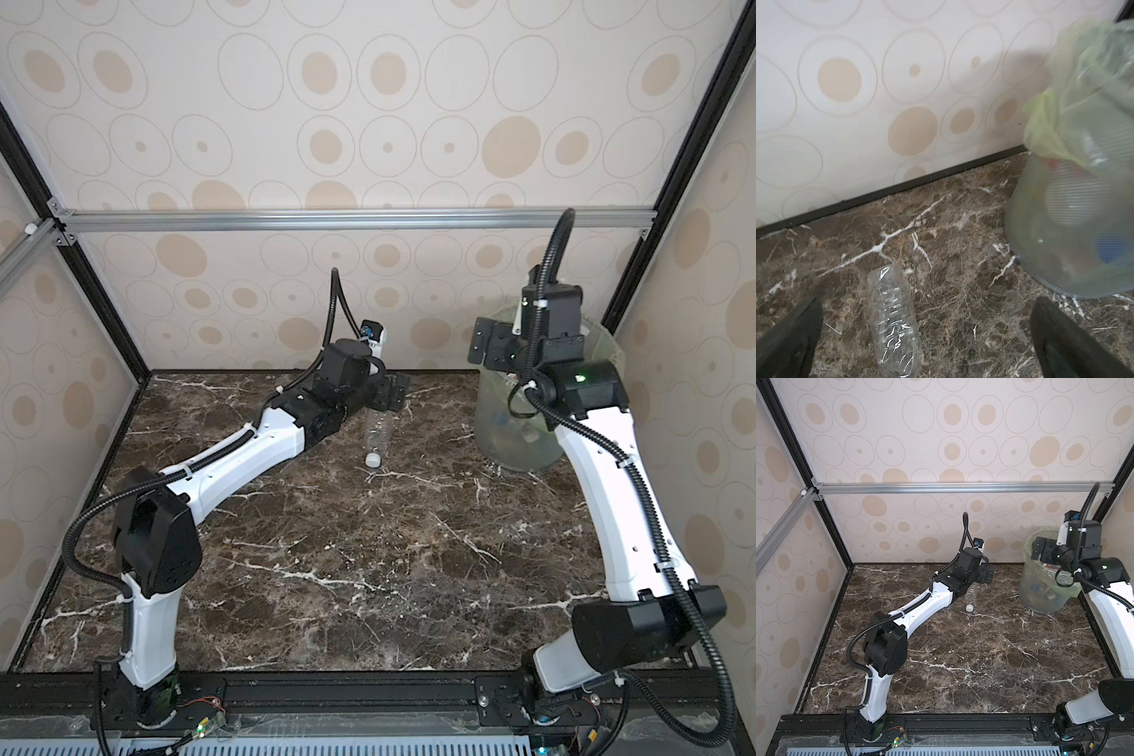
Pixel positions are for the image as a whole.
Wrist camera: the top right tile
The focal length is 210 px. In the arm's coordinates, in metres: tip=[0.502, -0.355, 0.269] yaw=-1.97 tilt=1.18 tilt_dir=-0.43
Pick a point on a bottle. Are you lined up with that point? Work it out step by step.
Bottle: at (893, 321)
Spot straight below the gripper: (913, 360)
Error right in the image: about -0.027 m
Error up in the image: about 0.035 m
Image right, in the arm's axes = (cos(yaw), sin(yaw)) = (cos(-1.97), sin(-1.97)) = (-0.389, -0.921)
Image up, in the arm's axes = (-sin(yaw), cos(yaw)) = (0.921, -0.389)
Move = error right * image right + error up * image up = -0.027 * (-0.389, -0.921) + 0.035 * (0.921, -0.389) = (0.043, 0.011) m
Goal = tip + move = (0.502, -0.355) + (0.043, 0.011) = (0.545, -0.344) m
Distance to move = sqrt(0.043^2 + 0.011^2) = 0.044 m
Lined up (within 0.02 m)? 0.044 >= 0.02, so no
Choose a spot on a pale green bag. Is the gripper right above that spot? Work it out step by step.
Pale green bag: at (1048, 131)
Spot straight below the gripper: (913, 360)
Error right in the image: about 0.139 m
Error up in the image: about 0.172 m
Image right, in the arm's axes = (cos(yaw), sin(yaw)) = (cos(-1.97), sin(-1.97)) = (-0.389, -0.921)
Image up, in the arm's axes = (-sin(yaw), cos(yaw)) = (0.921, -0.389)
Move = error right * image right + error up * image up = 0.139 * (-0.389, -0.921) + 0.172 * (0.921, -0.389) = (0.104, -0.195) m
Goal = tip + move = (0.502, -0.355) + (0.104, -0.195) = (0.606, -0.550) m
Distance to move = sqrt(0.104^2 + (-0.195)^2) = 0.221 m
Lined up (within 0.02 m)? 0.221 >= 0.02, so no
